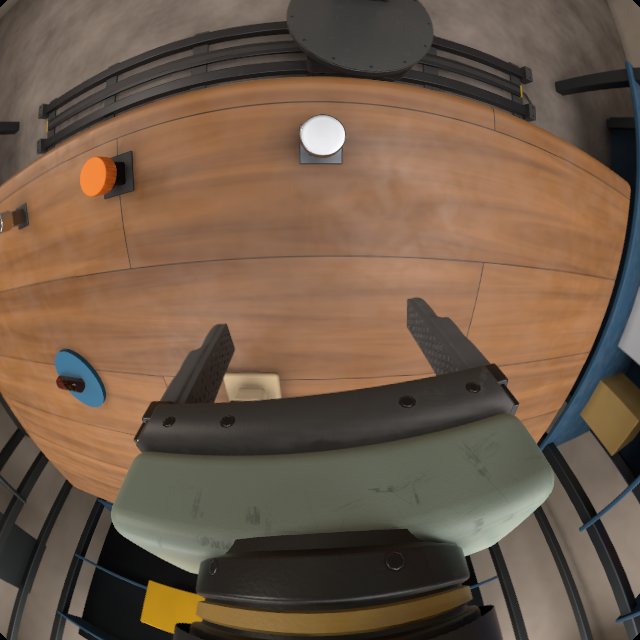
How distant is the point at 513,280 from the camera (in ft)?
0.825

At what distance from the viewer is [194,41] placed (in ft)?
1.670

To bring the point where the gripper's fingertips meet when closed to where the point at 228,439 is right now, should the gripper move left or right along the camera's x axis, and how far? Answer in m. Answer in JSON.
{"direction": "left", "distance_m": 0.023}

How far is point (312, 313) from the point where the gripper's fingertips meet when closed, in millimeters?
100

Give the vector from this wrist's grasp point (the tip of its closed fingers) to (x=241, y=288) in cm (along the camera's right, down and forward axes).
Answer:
(-7.4, -3.3, 8.5)

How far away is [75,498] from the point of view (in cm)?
144.1

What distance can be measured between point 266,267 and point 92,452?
60.1cm

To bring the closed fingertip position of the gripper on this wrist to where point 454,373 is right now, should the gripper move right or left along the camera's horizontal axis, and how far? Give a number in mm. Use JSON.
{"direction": "right", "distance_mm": 43}

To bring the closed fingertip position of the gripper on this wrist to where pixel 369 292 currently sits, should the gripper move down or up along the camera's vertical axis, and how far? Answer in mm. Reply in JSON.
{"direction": "up", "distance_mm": 29}

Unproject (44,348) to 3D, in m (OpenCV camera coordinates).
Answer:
(-0.451, 0.047, 0.275)

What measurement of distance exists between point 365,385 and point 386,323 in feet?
0.274

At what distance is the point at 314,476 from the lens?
0.052 m

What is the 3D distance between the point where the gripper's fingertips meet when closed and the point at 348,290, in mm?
99

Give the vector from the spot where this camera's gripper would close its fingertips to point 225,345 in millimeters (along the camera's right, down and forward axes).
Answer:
(-55, 12, -11)

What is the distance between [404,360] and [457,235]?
0.148 m

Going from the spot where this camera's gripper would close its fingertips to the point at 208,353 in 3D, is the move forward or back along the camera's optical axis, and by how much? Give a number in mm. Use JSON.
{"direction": "back", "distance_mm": 33}

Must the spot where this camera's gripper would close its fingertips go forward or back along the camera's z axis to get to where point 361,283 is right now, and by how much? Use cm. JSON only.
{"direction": "forward", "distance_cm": 8.7}

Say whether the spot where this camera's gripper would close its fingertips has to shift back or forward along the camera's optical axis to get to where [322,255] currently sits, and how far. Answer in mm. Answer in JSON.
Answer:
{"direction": "forward", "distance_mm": 73}

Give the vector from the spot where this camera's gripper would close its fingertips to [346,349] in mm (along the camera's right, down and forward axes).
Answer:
(29, 28, 120)

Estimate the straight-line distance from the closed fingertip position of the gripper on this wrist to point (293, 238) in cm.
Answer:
10.2
